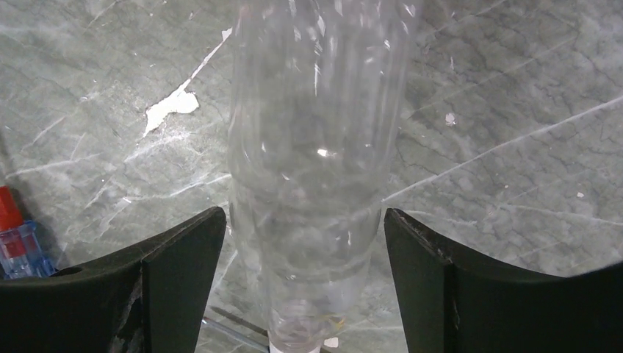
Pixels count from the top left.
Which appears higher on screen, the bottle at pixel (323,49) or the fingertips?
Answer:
the bottle at pixel (323,49)
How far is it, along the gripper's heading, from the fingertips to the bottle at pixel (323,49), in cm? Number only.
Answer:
7.4
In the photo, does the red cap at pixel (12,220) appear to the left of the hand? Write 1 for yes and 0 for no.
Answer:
1
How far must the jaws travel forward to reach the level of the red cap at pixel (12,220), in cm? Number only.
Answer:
0.7
